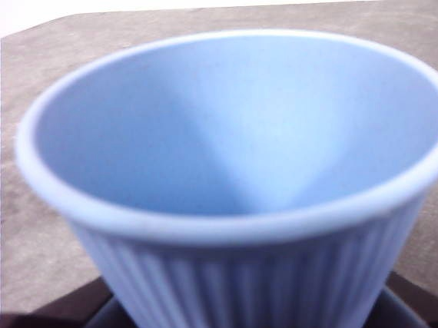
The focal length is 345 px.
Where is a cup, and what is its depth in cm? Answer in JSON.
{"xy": [237, 153], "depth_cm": 11.4}
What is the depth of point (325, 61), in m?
0.09
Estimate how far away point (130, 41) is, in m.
0.55
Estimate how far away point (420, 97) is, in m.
0.07
